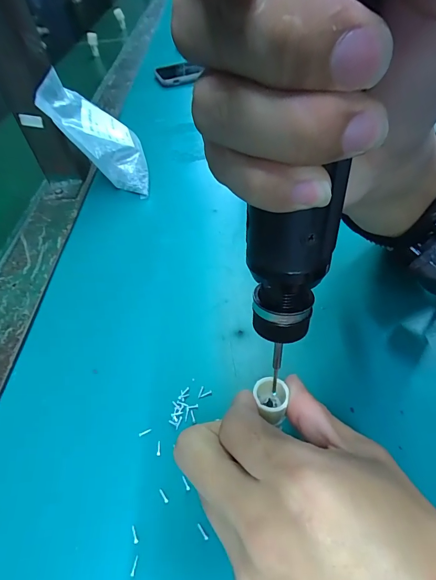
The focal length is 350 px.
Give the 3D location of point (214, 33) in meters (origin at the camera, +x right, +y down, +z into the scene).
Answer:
(-0.001, -0.060, 0.082)

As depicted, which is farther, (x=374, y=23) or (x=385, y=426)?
(x=385, y=426)

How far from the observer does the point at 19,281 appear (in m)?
0.297

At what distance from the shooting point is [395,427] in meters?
0.203

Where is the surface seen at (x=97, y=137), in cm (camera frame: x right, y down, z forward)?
(-11.8, -15.0, 34.5)

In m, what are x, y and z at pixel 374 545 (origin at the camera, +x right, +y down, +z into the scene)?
(0.048, 0.079, 0.108)

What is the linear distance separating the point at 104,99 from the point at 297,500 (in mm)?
627

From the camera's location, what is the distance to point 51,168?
1.259 ft

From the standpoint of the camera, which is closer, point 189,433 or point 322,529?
point 322,529

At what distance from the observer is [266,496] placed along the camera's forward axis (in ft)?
0.393

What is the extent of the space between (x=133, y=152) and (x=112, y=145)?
0.072ft

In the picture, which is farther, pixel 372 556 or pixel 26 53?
pixel 26 53

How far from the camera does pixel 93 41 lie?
781 millimetres

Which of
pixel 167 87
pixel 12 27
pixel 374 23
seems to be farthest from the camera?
pixel 167 87

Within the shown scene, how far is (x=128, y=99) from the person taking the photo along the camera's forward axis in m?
0.561

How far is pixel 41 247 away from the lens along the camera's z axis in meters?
0.325

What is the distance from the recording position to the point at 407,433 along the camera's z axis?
0.200 metres

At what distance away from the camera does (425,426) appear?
0.202 meters

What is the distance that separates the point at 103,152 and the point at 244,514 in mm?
326

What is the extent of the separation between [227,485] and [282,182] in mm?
108

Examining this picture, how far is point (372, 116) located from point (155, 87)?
61.3cm

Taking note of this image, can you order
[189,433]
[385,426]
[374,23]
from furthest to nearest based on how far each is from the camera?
1. [385,426]
2. [189,433]
3. [374,23]

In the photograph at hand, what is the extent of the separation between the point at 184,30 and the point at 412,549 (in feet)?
0.537
